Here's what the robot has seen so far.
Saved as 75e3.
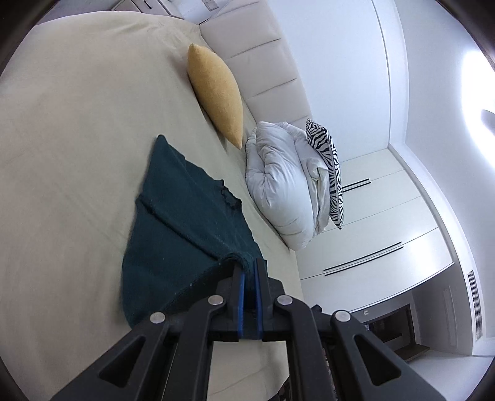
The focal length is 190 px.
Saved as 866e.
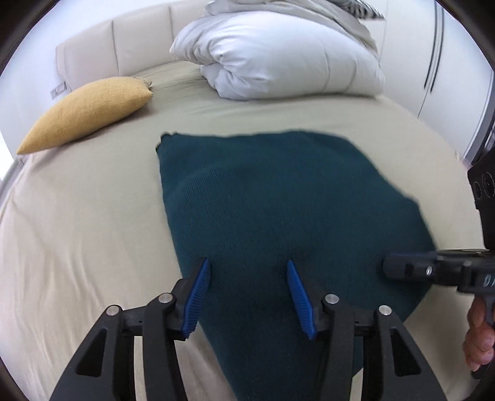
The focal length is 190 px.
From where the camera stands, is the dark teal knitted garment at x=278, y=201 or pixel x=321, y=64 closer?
dark teal knitted garment at x=278, y=201
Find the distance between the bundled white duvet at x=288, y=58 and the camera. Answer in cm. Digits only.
27.5
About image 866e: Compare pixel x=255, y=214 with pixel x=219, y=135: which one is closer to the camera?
pixel x=255, y=214
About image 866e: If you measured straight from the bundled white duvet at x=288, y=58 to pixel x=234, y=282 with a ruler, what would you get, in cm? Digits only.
39.0
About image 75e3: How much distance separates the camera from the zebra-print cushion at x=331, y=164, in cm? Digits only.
77.2
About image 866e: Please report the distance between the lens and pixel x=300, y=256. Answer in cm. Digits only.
13.7
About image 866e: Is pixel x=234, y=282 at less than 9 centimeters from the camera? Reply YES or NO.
NO
